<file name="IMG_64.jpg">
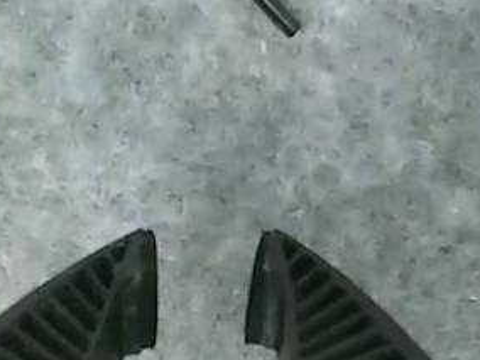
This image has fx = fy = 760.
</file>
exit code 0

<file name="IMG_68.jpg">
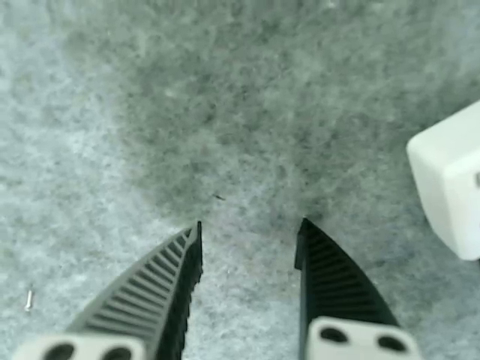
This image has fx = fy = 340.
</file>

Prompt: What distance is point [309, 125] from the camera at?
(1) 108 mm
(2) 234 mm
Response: 1

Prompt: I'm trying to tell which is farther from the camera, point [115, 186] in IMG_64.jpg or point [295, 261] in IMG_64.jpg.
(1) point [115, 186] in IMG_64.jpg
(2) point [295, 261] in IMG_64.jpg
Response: 1

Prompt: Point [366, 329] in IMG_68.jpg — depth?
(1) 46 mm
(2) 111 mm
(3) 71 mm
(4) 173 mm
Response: 3

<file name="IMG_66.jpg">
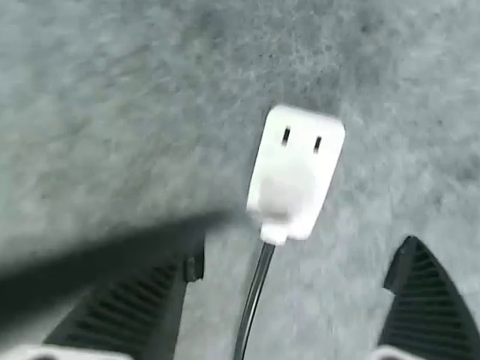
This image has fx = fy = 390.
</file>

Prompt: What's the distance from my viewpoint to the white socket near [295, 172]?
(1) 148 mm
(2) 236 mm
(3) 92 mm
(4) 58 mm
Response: 1

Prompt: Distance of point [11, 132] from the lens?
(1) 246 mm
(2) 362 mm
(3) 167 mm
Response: 3

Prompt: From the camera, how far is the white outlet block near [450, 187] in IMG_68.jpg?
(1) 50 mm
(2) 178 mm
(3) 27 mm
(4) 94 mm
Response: 4

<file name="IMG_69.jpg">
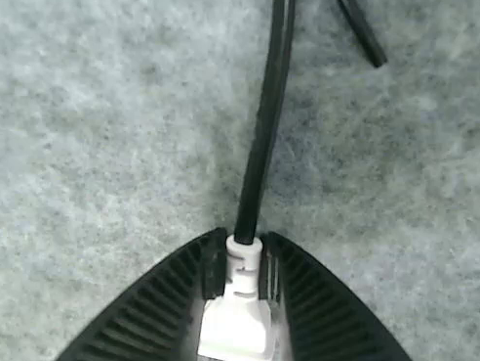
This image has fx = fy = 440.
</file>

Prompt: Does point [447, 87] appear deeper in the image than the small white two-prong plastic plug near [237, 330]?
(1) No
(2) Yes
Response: 1

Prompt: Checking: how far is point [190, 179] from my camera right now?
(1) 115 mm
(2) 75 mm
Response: 1

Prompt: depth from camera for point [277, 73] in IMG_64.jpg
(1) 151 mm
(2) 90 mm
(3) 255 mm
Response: 1

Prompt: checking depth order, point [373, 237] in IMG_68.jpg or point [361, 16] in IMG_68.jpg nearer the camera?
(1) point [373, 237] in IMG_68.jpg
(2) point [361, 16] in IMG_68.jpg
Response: 2

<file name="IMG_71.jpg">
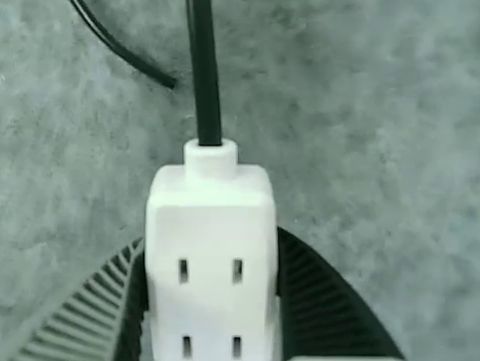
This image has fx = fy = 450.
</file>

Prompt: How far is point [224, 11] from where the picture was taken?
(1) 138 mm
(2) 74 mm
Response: 1

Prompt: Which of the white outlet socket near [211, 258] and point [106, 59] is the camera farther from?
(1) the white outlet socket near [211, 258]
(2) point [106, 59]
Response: 2

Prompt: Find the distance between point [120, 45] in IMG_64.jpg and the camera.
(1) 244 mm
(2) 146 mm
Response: 2

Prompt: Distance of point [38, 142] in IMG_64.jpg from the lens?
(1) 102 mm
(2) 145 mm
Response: 2

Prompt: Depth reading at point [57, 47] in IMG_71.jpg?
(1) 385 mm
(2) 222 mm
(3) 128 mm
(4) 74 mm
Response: 3

